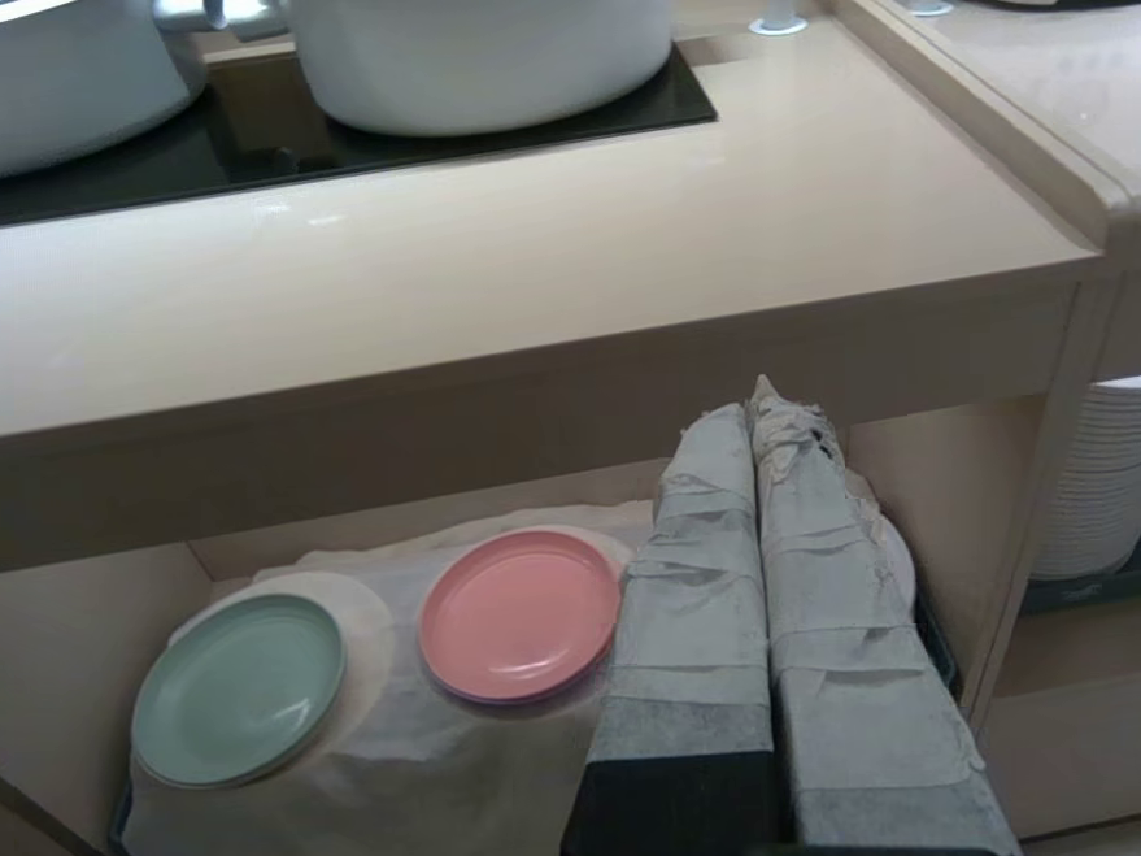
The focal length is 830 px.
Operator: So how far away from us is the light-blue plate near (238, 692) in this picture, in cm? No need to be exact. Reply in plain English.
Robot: The distance from the camera to the light-blue plate near (238, 692) is 77 centimetres.
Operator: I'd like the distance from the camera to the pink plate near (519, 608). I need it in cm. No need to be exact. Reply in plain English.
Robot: The distance from the camera to the pink plate near (519, 608) is 81 centimetres.
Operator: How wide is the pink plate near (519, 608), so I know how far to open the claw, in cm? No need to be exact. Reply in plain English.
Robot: To fit around the pink plate near (519, 608), the fingers should spread 19 centimetres.
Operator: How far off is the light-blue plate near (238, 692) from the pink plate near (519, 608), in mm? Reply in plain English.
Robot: The Euclidean distance from the pink plate near (519, 608) to the light-blue plate near (238, 692) measures 270 millimetres.
